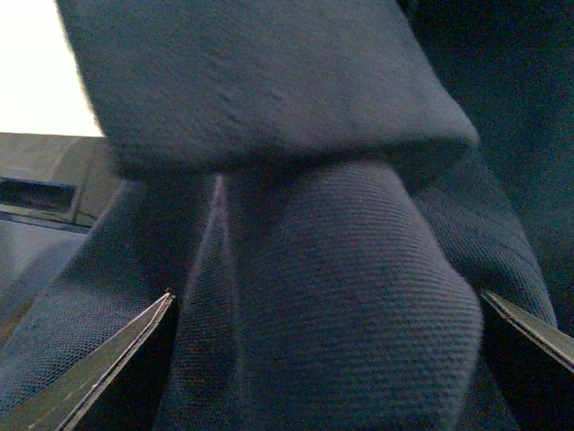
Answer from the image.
Between pixel (269, 374) and pixel (468, 204), the nearer to the camera turns out to be pixel (269, 374).
From the lens, the clothes near (341, 270) are about 6 centimeters away.
The camera's distance to pixel (467, 343) comes out to 6 centimeters.
